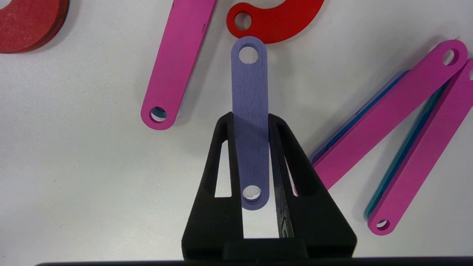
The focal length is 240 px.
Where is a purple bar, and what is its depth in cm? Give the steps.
Location: (249, 122)
Endpoints: (248, 36), (252, 210)
Size in the image = sqrt((252 - 248)**2 + (210 - 36)**2) = 174 px
True size ~ 9.0 cm
Depth = focal length * true size / size in the image = 240 * 9.0 / 174 = 12.4 cm
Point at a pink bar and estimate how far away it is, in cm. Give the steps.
Location: (177, 63)
Endpoints: (157, 55), (193, 67)
Size in the image = sqrt((193 - 157)**2 + (67 - 55)**2) = 38 px
True size ~ 2.0 cm
Depth = focal length * true size / size in the image = 240 * 2.0 / 38 = 12.6 cm
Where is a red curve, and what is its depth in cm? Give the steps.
Location: (280, 20)
Endpoints: (226, 24), (312, 19)
Size in the image = sqrt((312 - 226)**2 + (24 - 19)**2) = 86 px
True size ~ 4.7 cm
Depth = focal length * true size / size in the image = 240 * 4.7 / 86 = 13.1 cm
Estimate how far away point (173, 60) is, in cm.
12.7
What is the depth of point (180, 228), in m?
0.170
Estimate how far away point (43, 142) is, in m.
0.146
